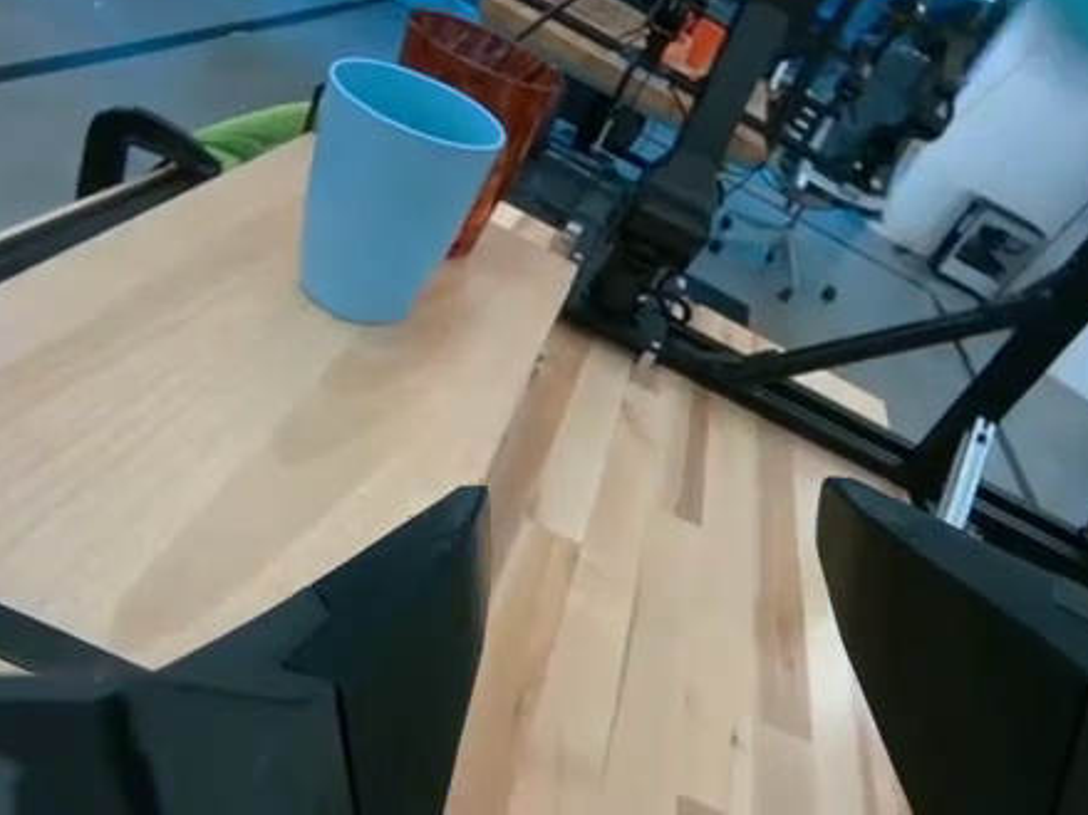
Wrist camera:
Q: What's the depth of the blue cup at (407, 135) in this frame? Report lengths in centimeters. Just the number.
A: 32.1
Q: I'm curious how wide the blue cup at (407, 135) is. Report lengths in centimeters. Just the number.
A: 6.8
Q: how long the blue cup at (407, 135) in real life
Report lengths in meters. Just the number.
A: 0.117
